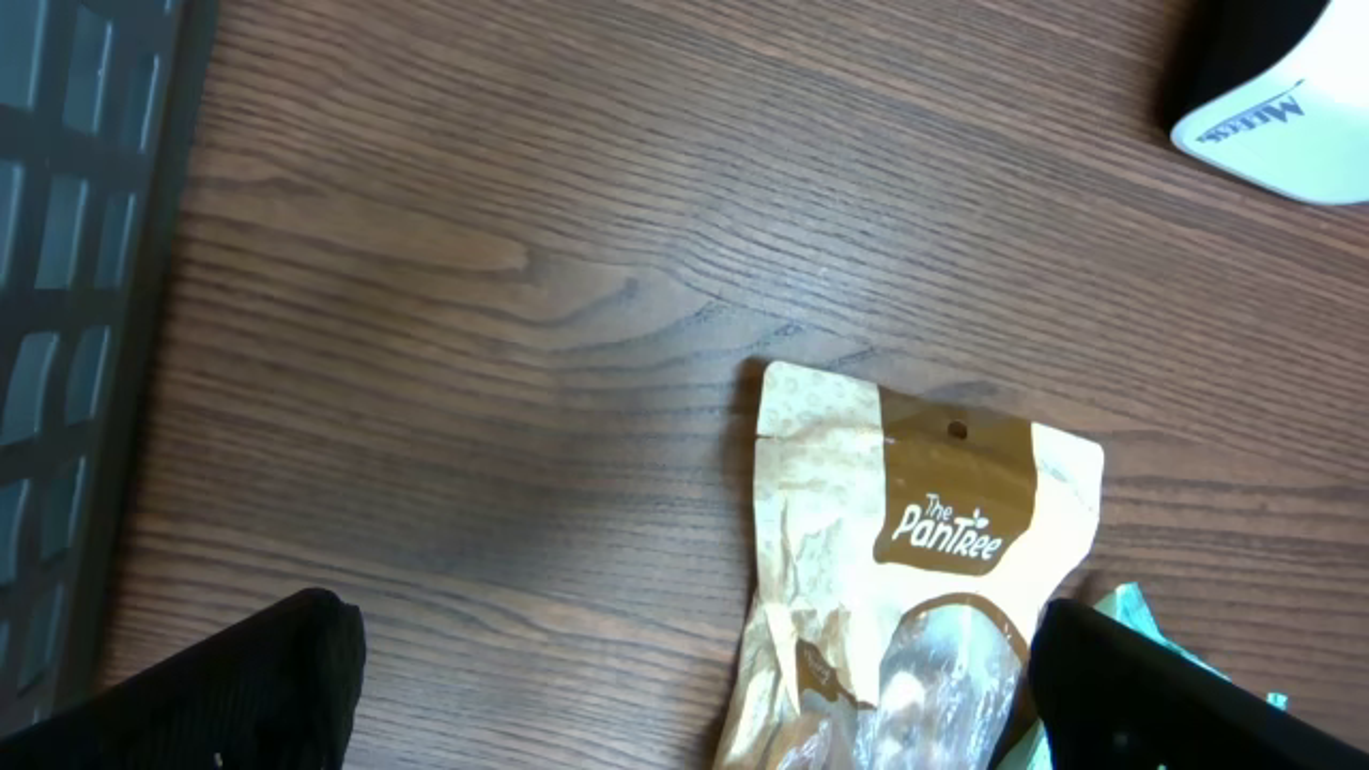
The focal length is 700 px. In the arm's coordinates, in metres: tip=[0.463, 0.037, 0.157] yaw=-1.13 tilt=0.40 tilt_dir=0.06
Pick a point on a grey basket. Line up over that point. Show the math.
Grey basket: at (101, 56)
Spot straight below the gripper: (616, 440)
Offset right in the picture ≈ -0.123 m
Offset up in the picture ≈ 0.102 m
Picture right, in the arm's axes = (cos(yaw), sin(yaw)) = (cos(-1.13), sin(-1.13)) = (0.427, -0.904)
Picture up, in the arm's axes = (-sin(yaw), cos(yaw)) = (0.904, 0.427)
Move = offset right × picture right + offset up × picture up = -0.123 × (0.427, -0.904) + 0.102 × (0.904, 0.427) = (0.040, 0.155) m
Target = tip + move = (0.463, 0.037) + (0.040, 0.155) = (0.503, 0.192) m
Length of the move = √(0.040² + 0.155²) = 0.160 m
Lined up already (within 0.02 m)? 0.160 ≥ 0.02, so no
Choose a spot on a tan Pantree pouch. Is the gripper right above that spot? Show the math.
Tan Pantree pouch: at (929, 499)
Spot straight below the gripper: (616, 440)
Offset right in the picture ≈ 0.103 m
Offset up in the picture ≈ -0.016 m
Picture right, in the arm's axes = (cos(yaw), sin(yaw)) = (cos(-1.13), sin(-1.13)) = (0.427, -0.904)
Picture up, in the arm's axes = (-sin(yaw), cos(yaw)) = (0.904, 0.427)
Move = offset right × picture right + offset up × picture up = 0.103 × (0.427, -0.904) + (-0.016) × (0.904, 0.427) = (0.030, -0.100) m
Target = tip + move = (0.463, 0.037) + (0.030, -0.100) = (0.493, -0.063) m
Length of the move = √(0.030² + (-0.100)²) = 0.104 m
Lined up (within 0.02 m)? 0.104 ≥ 0.02, so no
